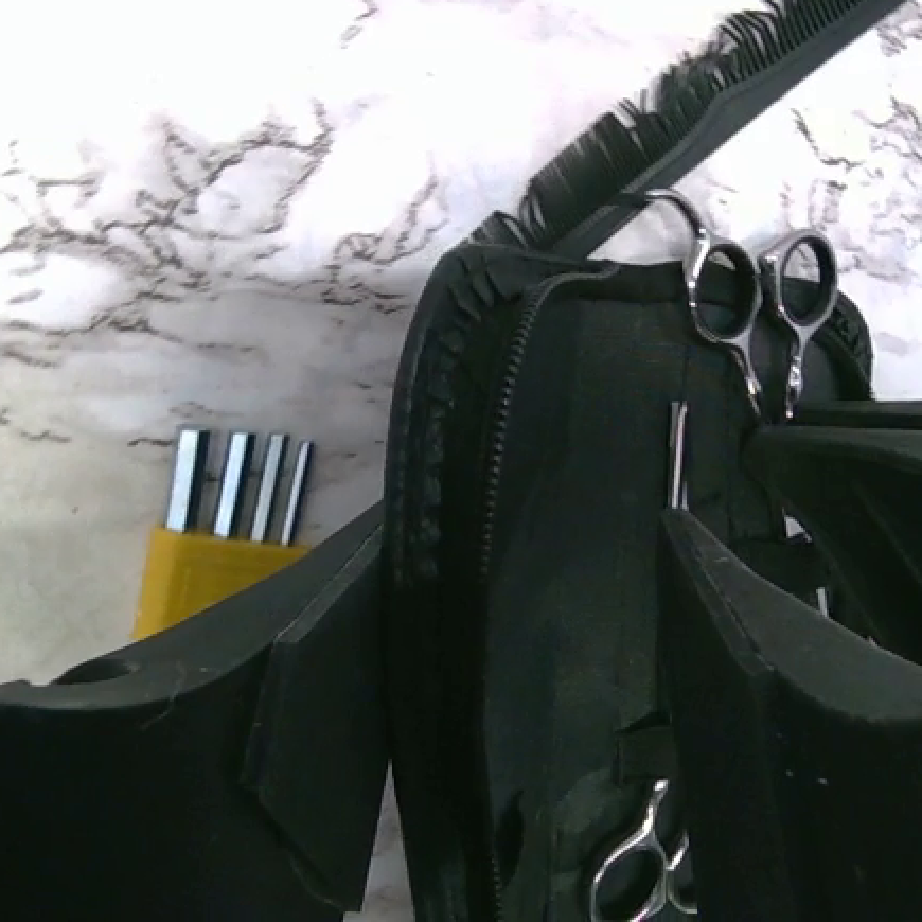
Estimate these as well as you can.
Please report the distance between the lens and the silver scissors at pixel 761,276. Answer in a sentence.
The depth is 221 millimetres.
which way to nudge the arm for the silver scissors at pixel 761,276, left or right
Tell me briefly.
Right!
Should the end effector go left or right so it's aligned with the long black comb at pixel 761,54? Tell me briefly.
The long black comb? right.
Please estimate how far the long black comb lies ahead of the gripper tips along its pointing axis. Tell me briefly.
130 millimetres forward.
